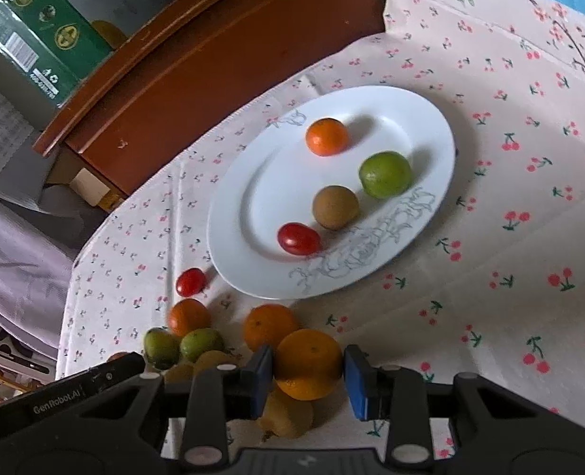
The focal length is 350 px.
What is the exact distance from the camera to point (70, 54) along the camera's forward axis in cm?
30.3

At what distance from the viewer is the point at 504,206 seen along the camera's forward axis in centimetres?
17.6

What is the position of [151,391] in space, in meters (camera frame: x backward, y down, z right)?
(-0.077, 0.038, -0.036)

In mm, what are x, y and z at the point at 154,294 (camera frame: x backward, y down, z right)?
(-312, 52, -131)

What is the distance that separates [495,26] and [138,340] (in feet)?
1.298

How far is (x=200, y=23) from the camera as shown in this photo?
0.328m

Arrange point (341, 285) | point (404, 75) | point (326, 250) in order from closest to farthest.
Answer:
point (341, 285), point (326, 250), point (404, 75)

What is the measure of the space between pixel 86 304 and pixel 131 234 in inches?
4.23

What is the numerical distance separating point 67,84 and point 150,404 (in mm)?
417

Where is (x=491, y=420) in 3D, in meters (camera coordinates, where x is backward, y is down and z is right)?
(-0.058, 0.037, 0.042)

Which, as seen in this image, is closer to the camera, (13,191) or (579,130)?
(579,130)

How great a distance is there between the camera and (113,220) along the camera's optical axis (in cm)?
45.8

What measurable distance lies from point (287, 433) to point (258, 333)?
0.196ft

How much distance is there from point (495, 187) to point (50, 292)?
2.462 feet

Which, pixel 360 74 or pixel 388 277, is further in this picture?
pixel 360 74

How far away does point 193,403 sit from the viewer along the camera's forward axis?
73mm

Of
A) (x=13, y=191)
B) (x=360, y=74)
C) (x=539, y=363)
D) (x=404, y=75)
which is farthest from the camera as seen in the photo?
(x=13, y=191)

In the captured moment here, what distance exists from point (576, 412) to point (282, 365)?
0.131 m

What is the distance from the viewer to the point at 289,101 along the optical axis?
0.375 meters

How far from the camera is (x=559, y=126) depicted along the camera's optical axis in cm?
18.1

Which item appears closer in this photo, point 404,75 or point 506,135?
point 506,135

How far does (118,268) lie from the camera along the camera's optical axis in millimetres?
386

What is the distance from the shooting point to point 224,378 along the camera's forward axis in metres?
0.092
